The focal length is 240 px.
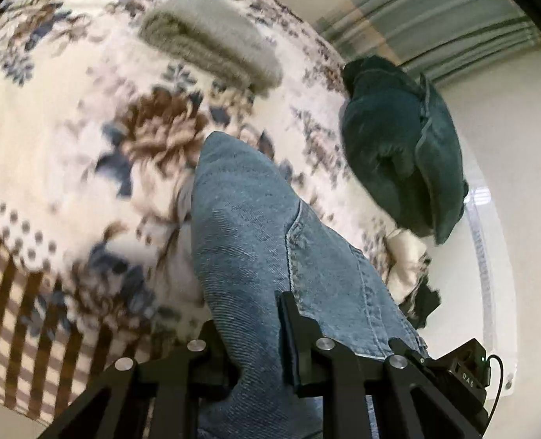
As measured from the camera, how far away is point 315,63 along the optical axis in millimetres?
822

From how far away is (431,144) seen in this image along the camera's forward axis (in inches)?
22.82

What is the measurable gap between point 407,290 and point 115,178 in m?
0.76

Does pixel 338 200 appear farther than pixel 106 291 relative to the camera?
Yes

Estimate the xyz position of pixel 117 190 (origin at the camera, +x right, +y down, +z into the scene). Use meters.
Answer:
(-0.176, -0.037, 0.237)

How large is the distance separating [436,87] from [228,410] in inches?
80.70

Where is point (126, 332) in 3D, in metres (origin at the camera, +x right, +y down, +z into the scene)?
(-0.150, 0.116, 0.197)

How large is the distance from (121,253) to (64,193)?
0.10 m

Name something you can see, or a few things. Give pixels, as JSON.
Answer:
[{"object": "jeans", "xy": [256, 244]}]

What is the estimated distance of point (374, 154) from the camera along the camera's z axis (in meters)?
0.62

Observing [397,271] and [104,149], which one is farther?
[397,271]

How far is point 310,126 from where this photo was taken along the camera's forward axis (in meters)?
0.60

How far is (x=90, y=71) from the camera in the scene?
0.768 feet

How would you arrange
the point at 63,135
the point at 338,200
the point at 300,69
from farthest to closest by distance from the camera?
the point at 300,69, the point at 338,200, the point at 63,135

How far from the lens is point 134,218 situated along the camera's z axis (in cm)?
24.4

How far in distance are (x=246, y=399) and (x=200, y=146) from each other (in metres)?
0.34

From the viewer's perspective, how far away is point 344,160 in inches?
26.16

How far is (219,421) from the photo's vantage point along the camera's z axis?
6.5cm
